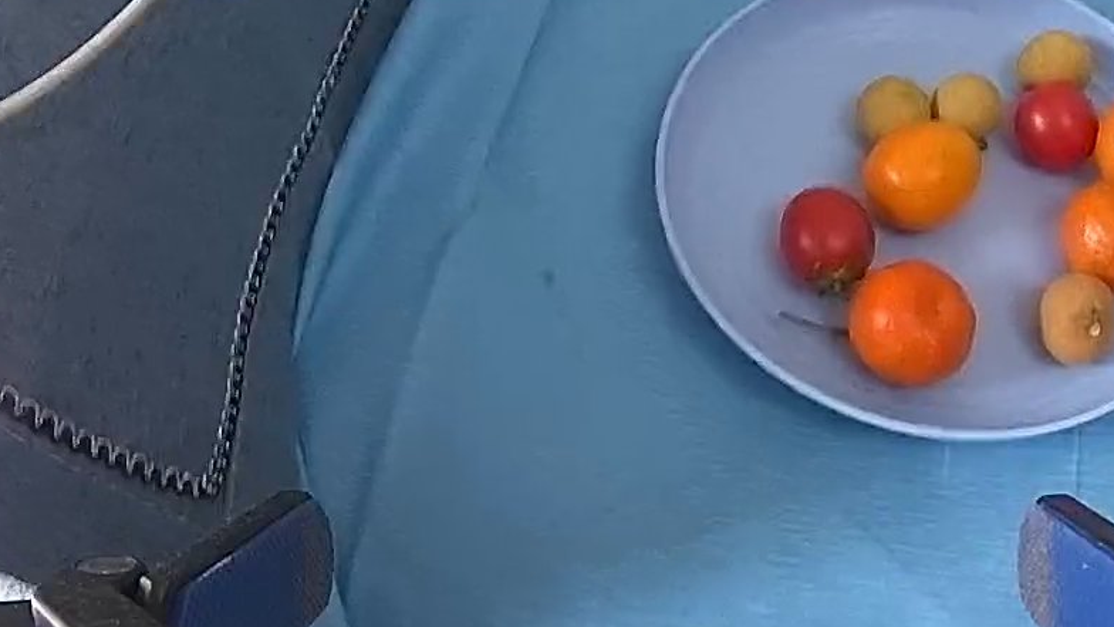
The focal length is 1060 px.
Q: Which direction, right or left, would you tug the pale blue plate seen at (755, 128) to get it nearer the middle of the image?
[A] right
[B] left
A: [B] left
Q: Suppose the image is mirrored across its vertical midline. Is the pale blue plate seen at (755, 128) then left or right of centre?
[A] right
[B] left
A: [B] left
